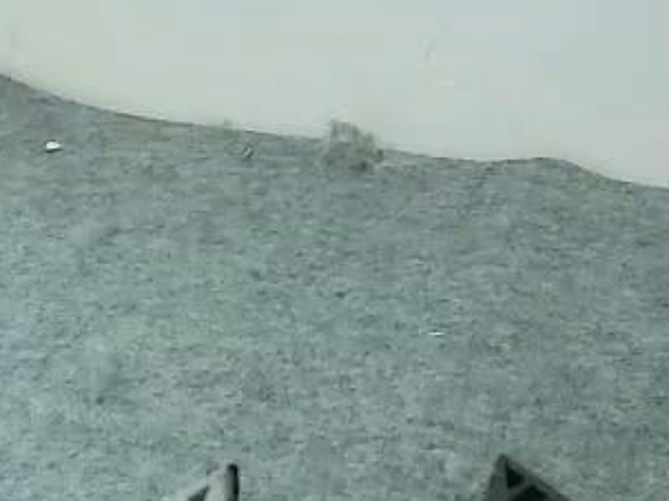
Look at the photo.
Camera distance of point (200, 386) (centimetres)? Roughly is fine. Format: JSON
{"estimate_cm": 35}
Camera distance of point (546, 353) (centimetres)? Roughly is fine. Format: JSON
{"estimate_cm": 36}
Camera distance of point (16, 309) (centimetres)? Roughly is fine. Format: JSON
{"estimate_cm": 39}
Camera distance of point (563, 7) (centimetres)? Roughly is fine. Format: JSON
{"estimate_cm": 44}
Camera distance of point (348, 471) (centimetres)? Roughly is fine. Format: JSON
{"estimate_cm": 31}
Camera distance of point (235, 256) (centimetres)? Roughly is fine. Format: JSON
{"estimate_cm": 42}
I want to know how far point (251, 105) is from the camera. Measure in centimetres. Roughly is fine. Format: JSON
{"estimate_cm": 52}
